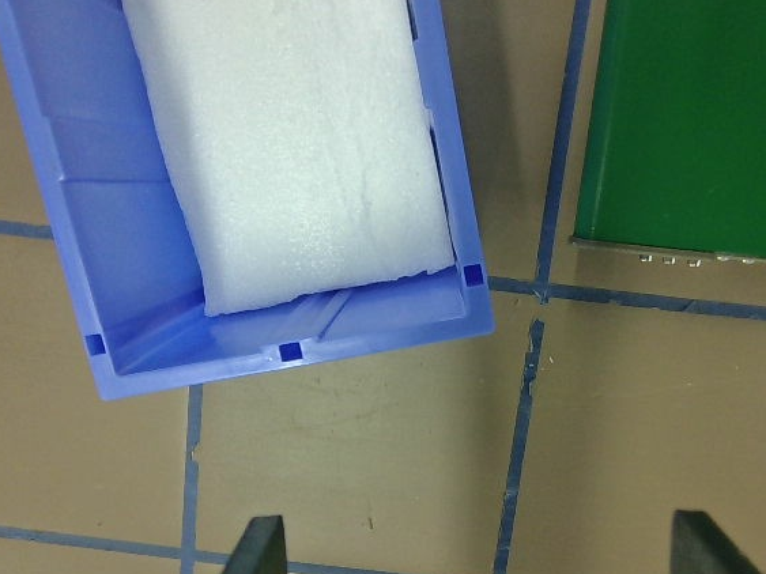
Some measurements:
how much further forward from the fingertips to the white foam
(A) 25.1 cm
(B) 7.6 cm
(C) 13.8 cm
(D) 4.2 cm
(A) 25.1 cm
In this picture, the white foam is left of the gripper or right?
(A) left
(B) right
(A) left
